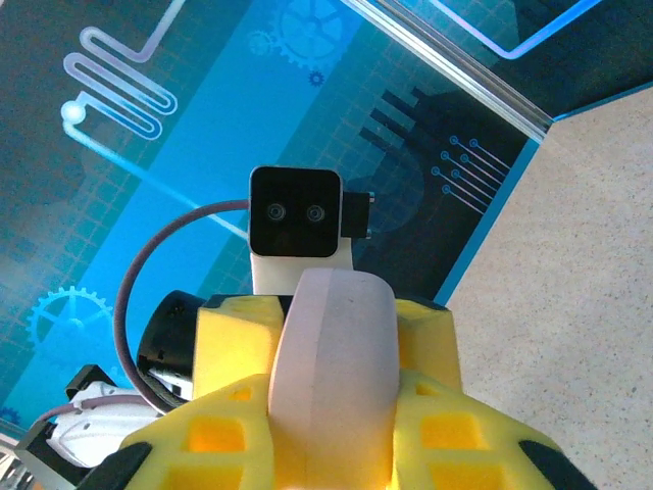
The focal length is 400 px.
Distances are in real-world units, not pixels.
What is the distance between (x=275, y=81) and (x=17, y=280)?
59.4 cm

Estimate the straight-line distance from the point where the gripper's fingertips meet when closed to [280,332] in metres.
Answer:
0.020

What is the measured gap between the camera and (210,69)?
2.429 ft

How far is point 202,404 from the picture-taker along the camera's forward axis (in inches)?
2.95

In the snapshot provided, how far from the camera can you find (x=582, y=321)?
44.5 centimetres

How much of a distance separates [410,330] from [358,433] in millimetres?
38

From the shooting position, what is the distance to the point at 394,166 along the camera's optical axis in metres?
0.797

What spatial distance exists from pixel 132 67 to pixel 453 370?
81.0 centimetres

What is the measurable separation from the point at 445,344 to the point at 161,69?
78.7 centimetres

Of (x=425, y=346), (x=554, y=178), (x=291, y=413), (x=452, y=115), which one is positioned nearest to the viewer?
(x=291, y=413)

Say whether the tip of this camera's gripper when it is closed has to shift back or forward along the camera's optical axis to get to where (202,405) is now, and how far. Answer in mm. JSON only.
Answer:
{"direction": "back", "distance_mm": 19}

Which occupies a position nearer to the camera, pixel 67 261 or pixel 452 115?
pixel 67 261

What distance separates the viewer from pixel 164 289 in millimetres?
747

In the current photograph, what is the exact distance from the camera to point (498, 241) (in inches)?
27.52

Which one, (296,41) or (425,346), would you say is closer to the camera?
(425,346)

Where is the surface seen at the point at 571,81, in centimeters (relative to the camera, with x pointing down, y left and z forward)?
(-28.7, -41.7, 67.6)

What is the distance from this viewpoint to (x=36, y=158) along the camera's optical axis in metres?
0.706

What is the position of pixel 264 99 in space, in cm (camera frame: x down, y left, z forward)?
(-28.4, 12.0, 75.6)

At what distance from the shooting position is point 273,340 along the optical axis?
9.6cm

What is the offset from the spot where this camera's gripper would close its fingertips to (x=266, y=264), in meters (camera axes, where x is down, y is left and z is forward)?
(-0.027, 0.030, 0.095)

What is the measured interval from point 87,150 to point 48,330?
335 mm

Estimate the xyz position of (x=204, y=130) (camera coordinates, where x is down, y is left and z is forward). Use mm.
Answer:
(-222, 231, 744)

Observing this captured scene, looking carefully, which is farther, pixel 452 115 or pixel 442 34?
pixel 452 115

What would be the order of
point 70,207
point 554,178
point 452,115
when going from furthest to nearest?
1. point 452,115
2. point 70,207
3. point 554,178

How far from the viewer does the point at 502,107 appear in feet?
2.621

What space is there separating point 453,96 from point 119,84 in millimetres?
639

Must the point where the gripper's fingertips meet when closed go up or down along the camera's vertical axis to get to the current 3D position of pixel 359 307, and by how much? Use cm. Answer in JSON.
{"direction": "up", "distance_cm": 2.1}
